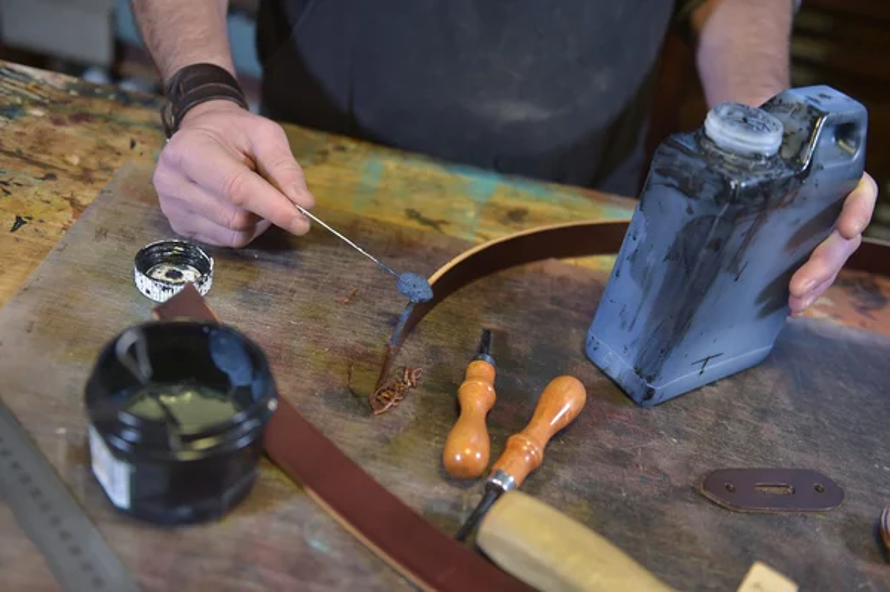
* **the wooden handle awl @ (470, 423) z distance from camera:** 0.77 m
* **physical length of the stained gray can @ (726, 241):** 0.23 m
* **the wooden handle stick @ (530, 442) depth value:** 0.76 m
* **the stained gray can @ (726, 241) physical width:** 0.11 m
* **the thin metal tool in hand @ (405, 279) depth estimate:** 0.84 m
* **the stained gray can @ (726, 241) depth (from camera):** 0.76 m
